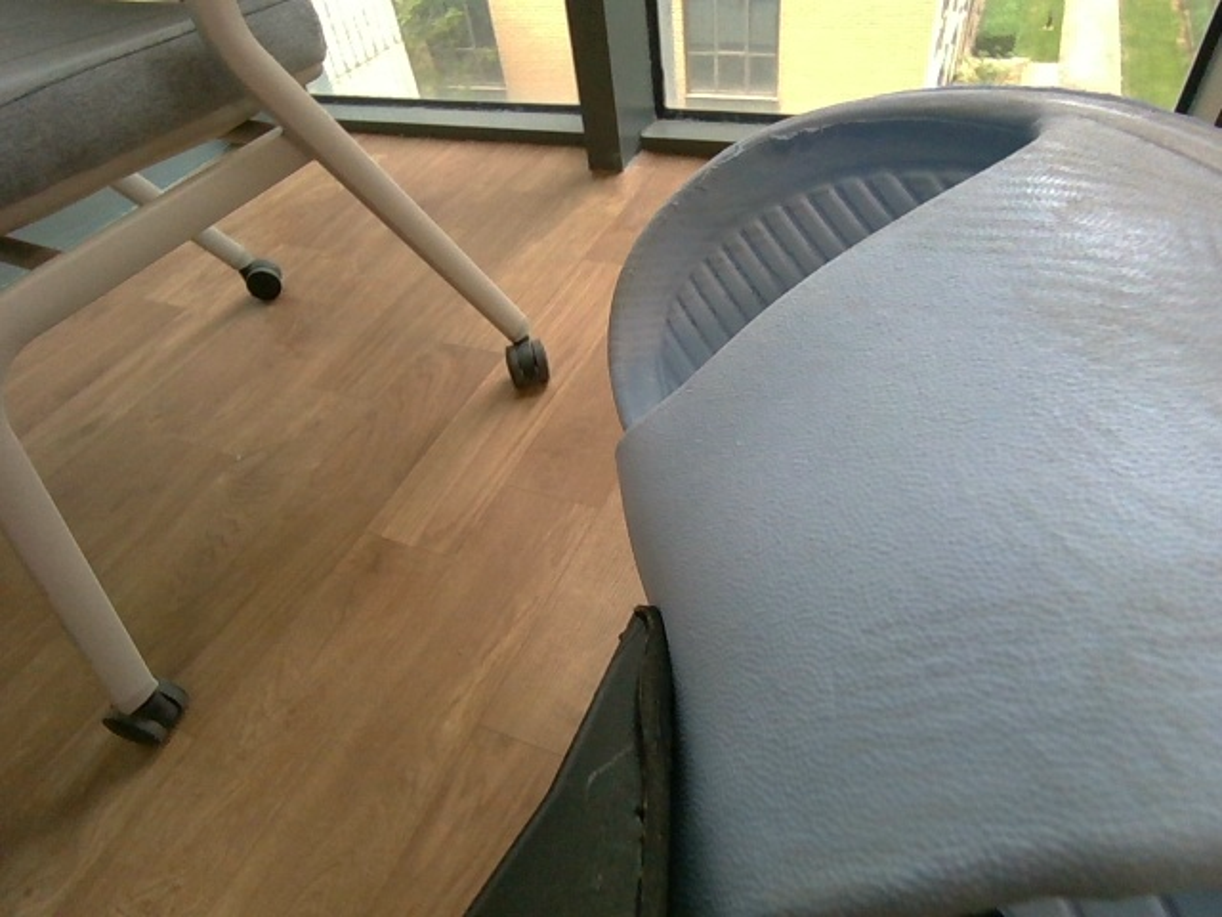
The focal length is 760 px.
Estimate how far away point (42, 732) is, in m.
0.687
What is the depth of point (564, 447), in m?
0.837
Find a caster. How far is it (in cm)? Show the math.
Pixel: (529, 362)
Edge pixels: (521, 340), (533, 388)
Size in the image = sqrt((533 - 521)**2 + (388 - 340)**2) = 49 px
Actual size ~ 5.8 cm
Distance = focal length * actual size / size in the image = 760 * 5.8 / 49 = 90.0 cm
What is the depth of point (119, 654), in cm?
63.0
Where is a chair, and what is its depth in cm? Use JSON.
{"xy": [115, 98], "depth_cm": 56.0}
